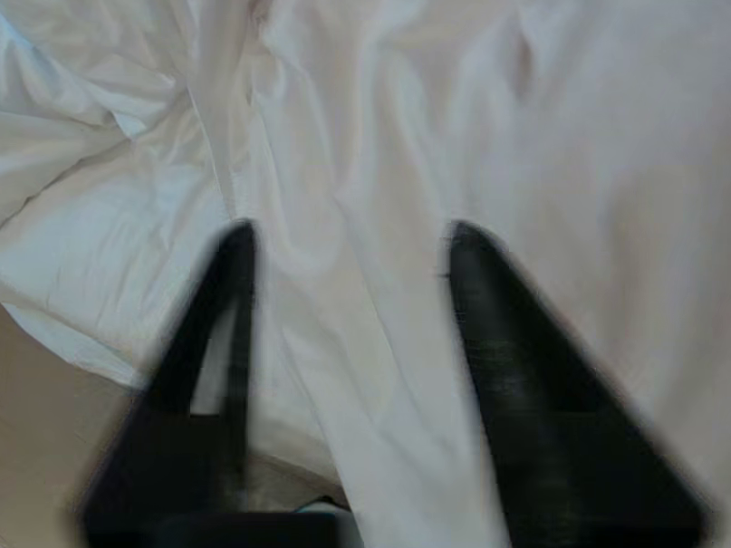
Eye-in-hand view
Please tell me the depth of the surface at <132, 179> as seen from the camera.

Roughly 667 millimetres from the viewpoint.

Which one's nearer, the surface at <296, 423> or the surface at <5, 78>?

The surface at <296, 423> is nearer.

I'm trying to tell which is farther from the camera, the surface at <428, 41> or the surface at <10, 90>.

That's the surface at <10, 90>.

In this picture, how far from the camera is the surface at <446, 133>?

Somewhere near 340 millimetres.

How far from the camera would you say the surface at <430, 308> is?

I'd estimate 322 millimetres.

